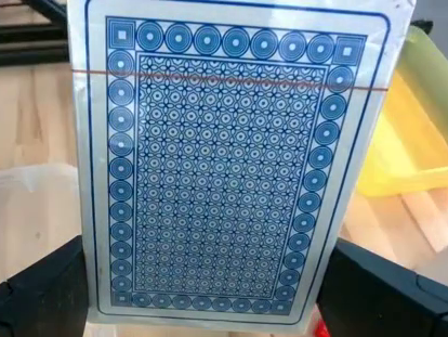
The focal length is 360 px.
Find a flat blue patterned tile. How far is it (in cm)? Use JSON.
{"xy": [225, 163], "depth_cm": 7.9}
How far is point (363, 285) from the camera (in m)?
0.078
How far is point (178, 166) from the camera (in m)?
0.080
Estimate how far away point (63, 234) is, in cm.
40.5
